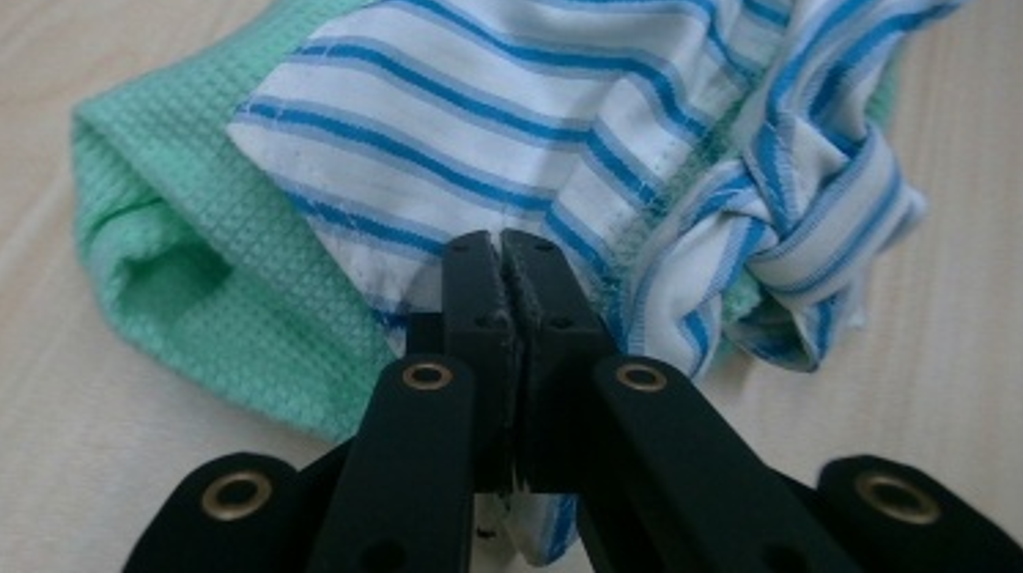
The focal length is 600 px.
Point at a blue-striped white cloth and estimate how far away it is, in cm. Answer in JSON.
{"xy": [599, 89], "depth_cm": 10.0}
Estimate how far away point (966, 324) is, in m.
0.126
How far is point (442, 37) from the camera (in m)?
0.096
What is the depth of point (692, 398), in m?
0.066
